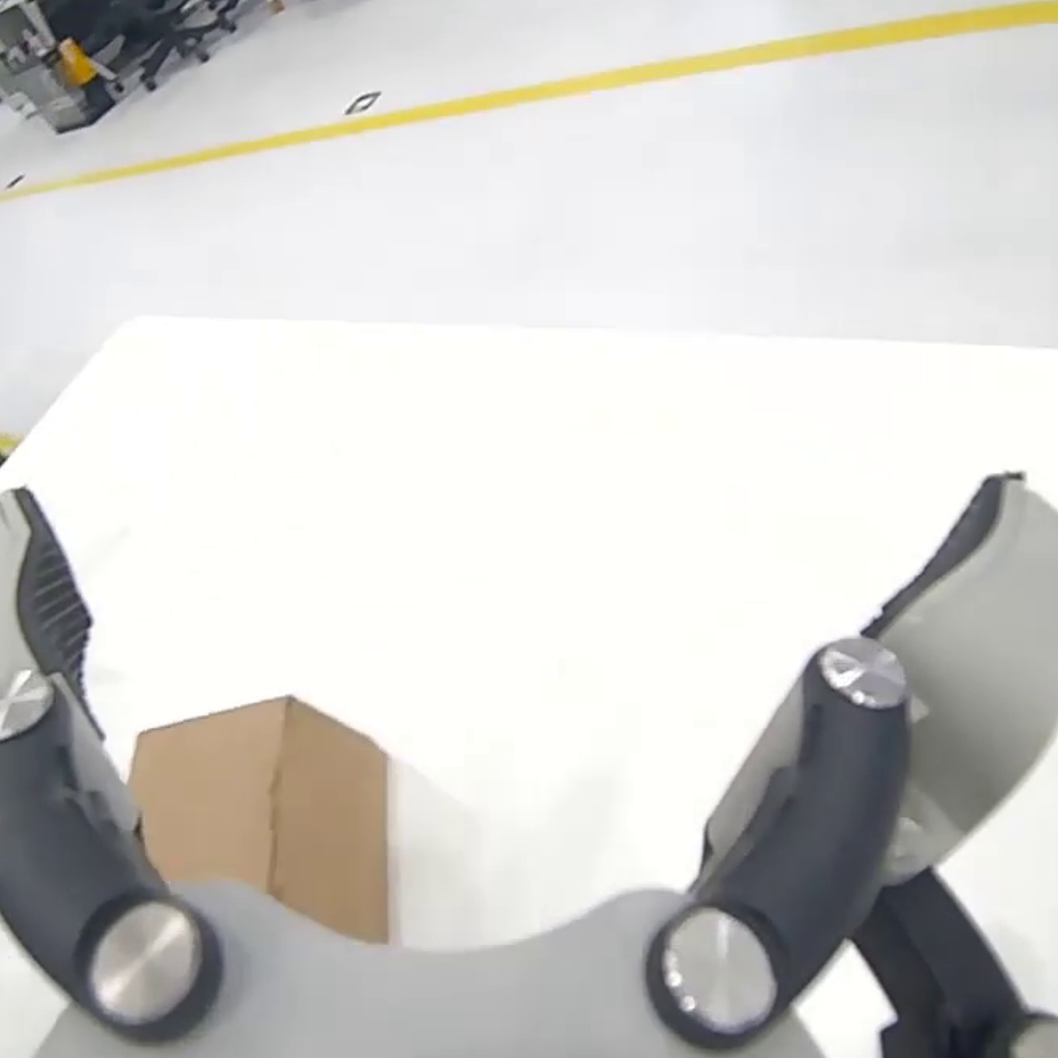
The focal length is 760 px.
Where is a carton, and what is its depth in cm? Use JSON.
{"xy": [266, 803], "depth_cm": 28.6}
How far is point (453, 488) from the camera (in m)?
0.448
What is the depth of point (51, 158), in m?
3.770
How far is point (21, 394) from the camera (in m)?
2.217
